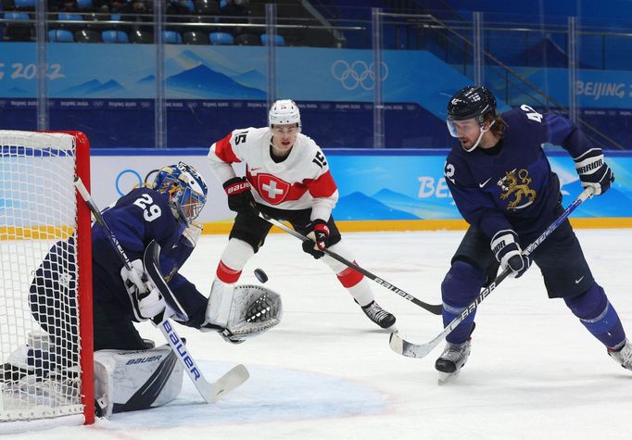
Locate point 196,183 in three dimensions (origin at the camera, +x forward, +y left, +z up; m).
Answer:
(5.54, 0.34, 0.10)

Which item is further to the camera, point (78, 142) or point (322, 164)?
point (322, 164)

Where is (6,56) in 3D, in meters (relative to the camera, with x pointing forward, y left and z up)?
(16.19, 2.59, 1.38)

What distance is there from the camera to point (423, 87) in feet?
59.2

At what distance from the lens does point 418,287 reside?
1076cm

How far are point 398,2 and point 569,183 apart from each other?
3562 mm

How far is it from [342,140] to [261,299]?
10974 mm

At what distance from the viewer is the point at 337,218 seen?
17.4 m

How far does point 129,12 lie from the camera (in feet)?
57.8

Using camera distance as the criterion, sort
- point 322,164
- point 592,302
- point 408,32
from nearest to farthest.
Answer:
point 592,302 < point 322,164 < point 408,32

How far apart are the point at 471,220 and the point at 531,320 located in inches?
98.0

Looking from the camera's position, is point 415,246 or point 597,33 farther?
point 597,33

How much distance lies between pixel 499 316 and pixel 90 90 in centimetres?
832

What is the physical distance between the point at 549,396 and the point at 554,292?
56cm

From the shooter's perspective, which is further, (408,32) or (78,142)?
(408,32)

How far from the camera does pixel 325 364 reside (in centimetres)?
678

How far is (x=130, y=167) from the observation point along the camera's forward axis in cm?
1656

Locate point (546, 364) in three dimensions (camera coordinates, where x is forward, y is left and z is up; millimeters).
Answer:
(6754, -806, -506)

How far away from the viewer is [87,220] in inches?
193

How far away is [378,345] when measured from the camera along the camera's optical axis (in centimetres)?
768

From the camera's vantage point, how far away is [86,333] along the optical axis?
16.1 ft

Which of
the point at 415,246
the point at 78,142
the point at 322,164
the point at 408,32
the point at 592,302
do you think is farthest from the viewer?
the point at 408,32

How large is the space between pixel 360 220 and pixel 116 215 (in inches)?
489
